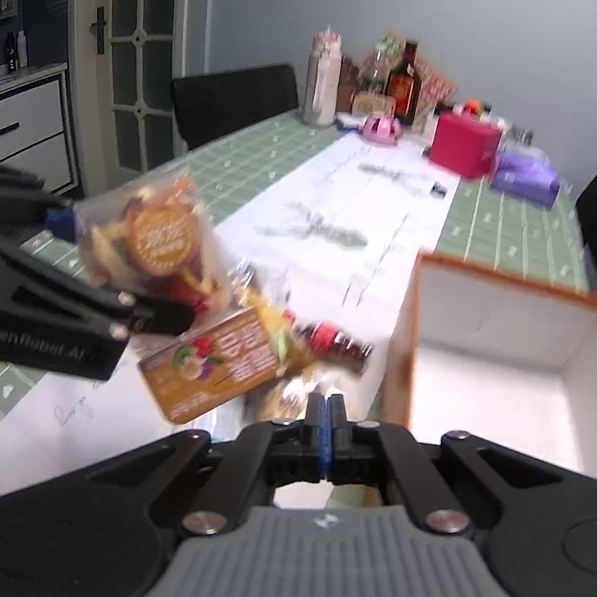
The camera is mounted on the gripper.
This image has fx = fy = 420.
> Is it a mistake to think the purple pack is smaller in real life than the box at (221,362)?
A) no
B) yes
B) yes
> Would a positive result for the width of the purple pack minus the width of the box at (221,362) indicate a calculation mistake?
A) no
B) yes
A) no
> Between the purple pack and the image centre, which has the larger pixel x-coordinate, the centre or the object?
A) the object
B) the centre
A) the object
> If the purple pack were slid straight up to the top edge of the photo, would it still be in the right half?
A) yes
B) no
A) yes
